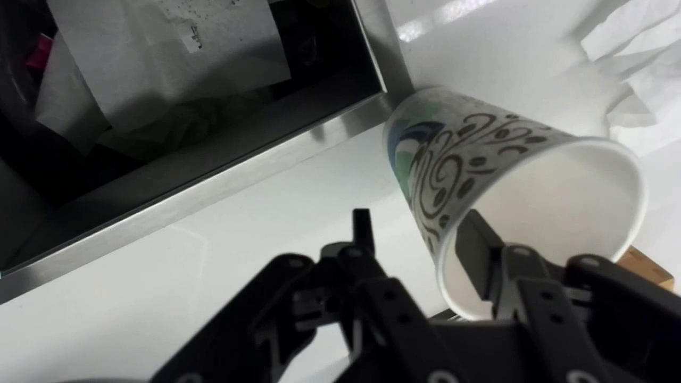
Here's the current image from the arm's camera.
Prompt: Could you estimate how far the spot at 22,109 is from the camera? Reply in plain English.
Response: The range from the camera to the spot at 22,109 is 35.1 centimetres.

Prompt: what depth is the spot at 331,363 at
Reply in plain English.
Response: The depth of the spot at 331,363 is 34.0 centimetres.

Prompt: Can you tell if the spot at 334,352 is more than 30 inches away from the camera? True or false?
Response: false

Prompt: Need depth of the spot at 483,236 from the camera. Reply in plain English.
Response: The spot at 483,236 has a depth from the camera of 14.0 centimetres.

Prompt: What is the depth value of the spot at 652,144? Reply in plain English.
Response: From the lens, the spot at 652,144 is about 28.7 centimetres away.

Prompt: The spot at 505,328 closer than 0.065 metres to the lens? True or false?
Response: false

